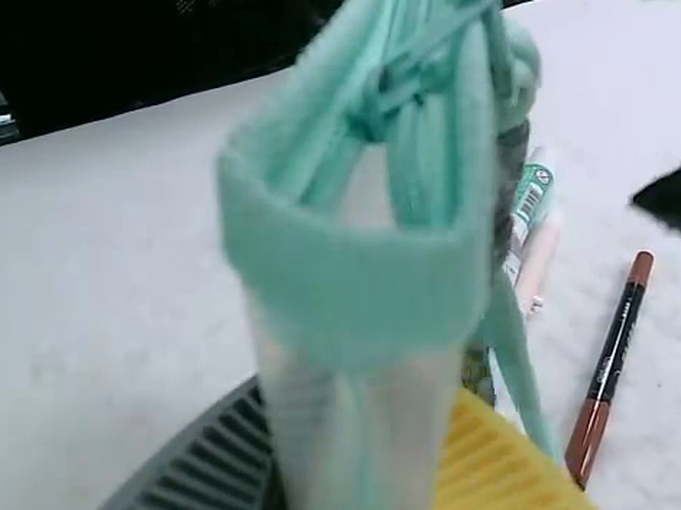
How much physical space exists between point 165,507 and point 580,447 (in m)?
0.229

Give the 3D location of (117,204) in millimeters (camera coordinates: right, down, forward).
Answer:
(-147, -34, 442)

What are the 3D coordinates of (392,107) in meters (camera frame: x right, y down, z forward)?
(0.007, -0.020, 0.089)

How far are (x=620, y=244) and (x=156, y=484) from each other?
1.075ft

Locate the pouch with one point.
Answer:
[363,241]

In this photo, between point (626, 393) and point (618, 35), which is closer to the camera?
point (626, 393)

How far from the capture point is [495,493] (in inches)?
3.74

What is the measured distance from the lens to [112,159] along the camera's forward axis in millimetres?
480

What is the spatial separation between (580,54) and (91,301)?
400mm

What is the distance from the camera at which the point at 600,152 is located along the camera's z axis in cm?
41.8

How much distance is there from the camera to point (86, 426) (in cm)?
32.3

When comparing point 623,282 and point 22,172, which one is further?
point 22,172

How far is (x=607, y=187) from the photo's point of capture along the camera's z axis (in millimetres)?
395

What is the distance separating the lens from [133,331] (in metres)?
0.361

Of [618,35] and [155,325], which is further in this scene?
[618,35]

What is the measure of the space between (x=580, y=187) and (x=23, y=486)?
1.109 feet

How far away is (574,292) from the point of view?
344 mm

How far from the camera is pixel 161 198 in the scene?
1.445 feet
